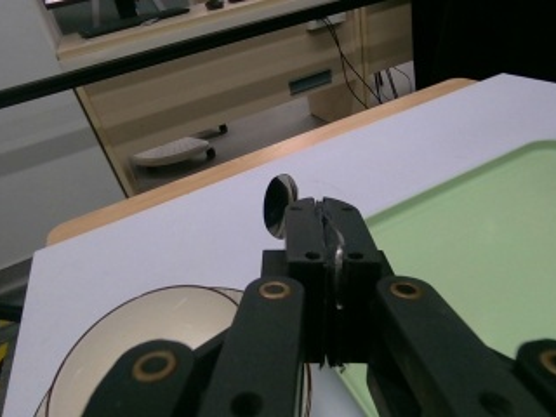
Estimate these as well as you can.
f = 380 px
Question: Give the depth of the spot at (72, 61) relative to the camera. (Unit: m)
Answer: 1.210 m

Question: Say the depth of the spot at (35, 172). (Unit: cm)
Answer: 130.0 cm

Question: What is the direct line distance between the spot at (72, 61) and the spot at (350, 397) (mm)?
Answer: 1338 mm

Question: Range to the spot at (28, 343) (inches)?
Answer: 13.4 in

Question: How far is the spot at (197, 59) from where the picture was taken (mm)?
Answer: 1409 mm

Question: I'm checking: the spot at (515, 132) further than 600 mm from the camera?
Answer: No

